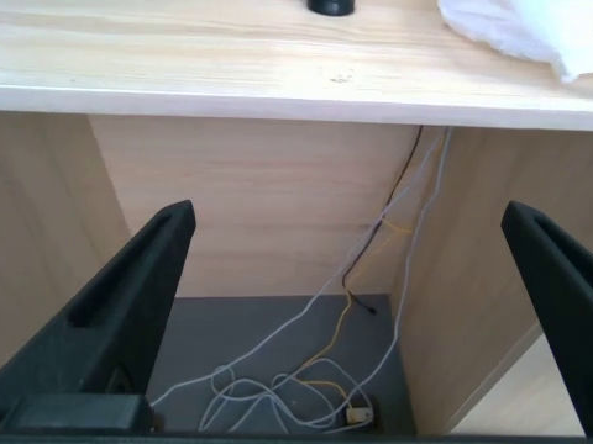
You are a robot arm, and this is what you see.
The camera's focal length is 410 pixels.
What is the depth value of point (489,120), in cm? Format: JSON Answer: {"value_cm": 32.0}
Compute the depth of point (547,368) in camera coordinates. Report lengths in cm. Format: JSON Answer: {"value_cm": 62.1}
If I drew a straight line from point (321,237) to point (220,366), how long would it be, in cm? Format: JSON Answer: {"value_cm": 43.8}
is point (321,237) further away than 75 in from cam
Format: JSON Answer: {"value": false}
